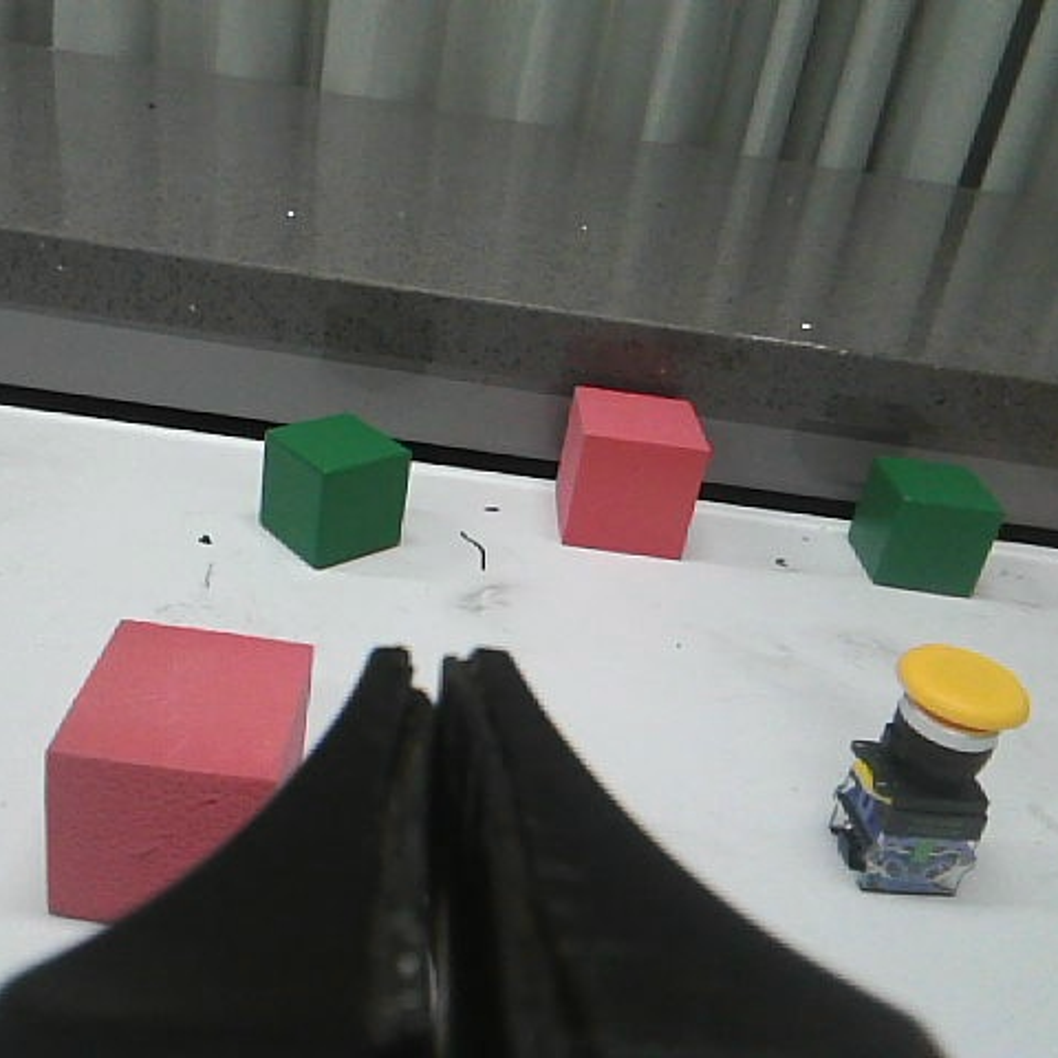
<question>Direction check: does moving the green cube located at column 333, row 472 to the pink cube located at column 638, row 450 mean going left or right in the image?
(1) left
(2) right</question>
<answer>(2) right</answer>
<question>In this gripper camera view, is the green cube located at column 333, row 472 too wide to fit between fingers that open to 3 centimeters?
(1) No
(2) Yes</question>
<answer>(2) Yes</answer>
